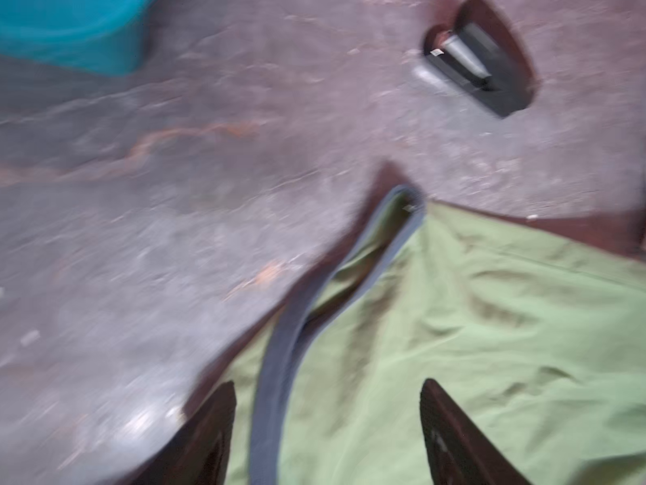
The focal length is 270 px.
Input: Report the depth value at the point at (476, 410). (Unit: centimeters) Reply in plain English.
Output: The point at (476, 410) is at a depth of 26.1 centimeters.
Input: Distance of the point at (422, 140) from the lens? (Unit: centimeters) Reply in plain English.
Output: The point at (422, 140) appears at a camera distance of 24.0 centimeters.
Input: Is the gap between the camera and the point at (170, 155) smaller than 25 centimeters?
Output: yes
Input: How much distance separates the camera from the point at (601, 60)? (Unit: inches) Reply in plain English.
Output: The camera sees the point at (601, 60) at a depth of 11.8 inches.
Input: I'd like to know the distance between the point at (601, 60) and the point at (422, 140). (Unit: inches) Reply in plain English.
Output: The straight-line distance between the point at (601, 60) and the point at (422, 140) is 10.2 inches.
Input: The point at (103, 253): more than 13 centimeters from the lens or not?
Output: yes
